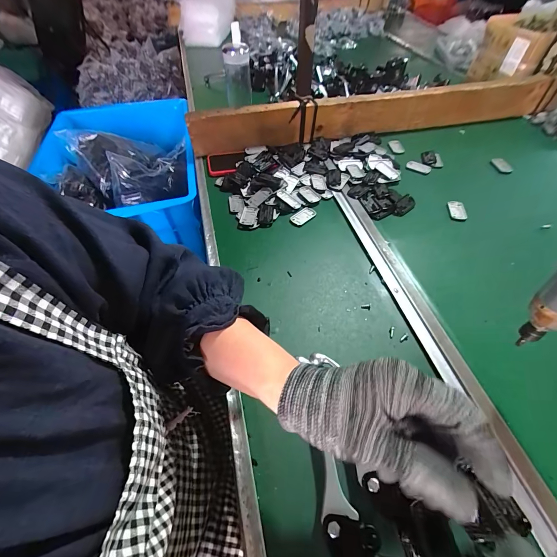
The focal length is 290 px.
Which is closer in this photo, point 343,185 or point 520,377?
point 520,377

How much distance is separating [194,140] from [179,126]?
29.2 cm

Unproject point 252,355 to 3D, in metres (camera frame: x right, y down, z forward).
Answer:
(-0.021, 0.064, 0.238)

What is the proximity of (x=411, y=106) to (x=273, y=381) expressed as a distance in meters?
0.754

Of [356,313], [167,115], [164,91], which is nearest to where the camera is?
[356,313]

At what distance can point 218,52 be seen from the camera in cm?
117.0

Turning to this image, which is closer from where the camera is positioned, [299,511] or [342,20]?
[299,511]

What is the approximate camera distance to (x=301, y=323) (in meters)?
0.411

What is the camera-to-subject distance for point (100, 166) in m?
0.764

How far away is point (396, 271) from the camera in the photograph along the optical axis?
0.459 metres

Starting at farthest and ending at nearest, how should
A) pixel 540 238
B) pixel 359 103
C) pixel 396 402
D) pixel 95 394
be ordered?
pixel 359 103 → pixel 540 238 → pixel 95 394 → pixel 396 402

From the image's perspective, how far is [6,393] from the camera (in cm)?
15.3

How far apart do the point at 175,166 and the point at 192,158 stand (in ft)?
0.463

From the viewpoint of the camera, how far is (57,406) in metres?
0.174

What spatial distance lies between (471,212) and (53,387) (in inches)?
26.99

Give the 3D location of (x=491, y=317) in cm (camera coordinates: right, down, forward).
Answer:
(33.8, 6.2, 45.6)

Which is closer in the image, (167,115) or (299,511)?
(299,511)

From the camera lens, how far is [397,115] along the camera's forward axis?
2.271 ft

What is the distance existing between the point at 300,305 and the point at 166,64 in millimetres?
1770

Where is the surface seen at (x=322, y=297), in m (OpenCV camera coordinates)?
(0.067, 0.028, 0.435)

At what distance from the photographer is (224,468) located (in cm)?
43.5

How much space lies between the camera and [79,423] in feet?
0.591

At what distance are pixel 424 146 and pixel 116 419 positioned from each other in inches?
31.16
